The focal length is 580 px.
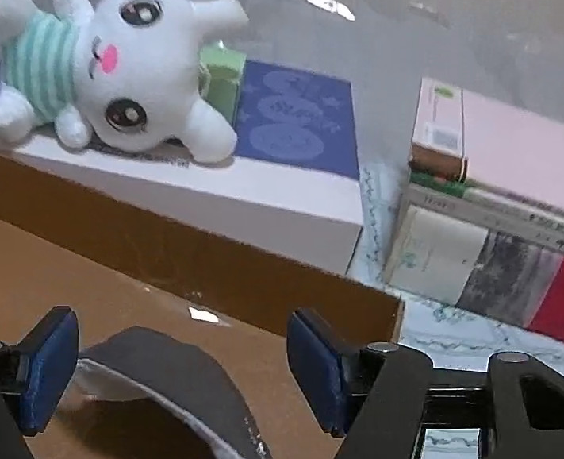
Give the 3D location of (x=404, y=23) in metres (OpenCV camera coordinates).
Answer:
(0.235, -0.372, 1.039)

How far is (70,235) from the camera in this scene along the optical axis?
39.5cm

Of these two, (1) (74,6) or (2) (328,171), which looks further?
(2) (328,171)

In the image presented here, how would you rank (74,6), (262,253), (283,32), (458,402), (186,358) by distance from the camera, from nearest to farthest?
(458,402), (186,358), (262,253), (74,6), (283,32)

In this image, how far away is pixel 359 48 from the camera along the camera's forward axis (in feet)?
2.860

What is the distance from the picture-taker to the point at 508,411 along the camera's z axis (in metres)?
0.078

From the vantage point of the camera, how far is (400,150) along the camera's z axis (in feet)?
2.080

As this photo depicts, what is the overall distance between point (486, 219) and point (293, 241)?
142 millimetres

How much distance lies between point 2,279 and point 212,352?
5.91 inches

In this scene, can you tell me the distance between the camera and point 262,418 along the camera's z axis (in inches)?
13.17

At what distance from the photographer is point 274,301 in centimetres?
37.0

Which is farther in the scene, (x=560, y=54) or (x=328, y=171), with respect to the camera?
(x=560, y=54)

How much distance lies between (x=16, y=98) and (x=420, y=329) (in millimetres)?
336

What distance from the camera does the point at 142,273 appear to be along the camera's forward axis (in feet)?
1.287

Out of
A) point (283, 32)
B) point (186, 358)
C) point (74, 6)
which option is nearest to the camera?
point (186, 358)

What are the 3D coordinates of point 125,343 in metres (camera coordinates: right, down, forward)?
(-0.068, 0.051, 0.254)

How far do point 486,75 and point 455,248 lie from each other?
0.571 meters

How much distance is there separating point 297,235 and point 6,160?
0.687ft

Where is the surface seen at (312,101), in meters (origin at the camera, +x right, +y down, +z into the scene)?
(0.031, -0.121, 0.560)

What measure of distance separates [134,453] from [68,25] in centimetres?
29.2

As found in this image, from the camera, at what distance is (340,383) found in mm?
101

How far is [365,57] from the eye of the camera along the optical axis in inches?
33.12

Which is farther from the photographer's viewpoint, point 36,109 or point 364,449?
point 36,109
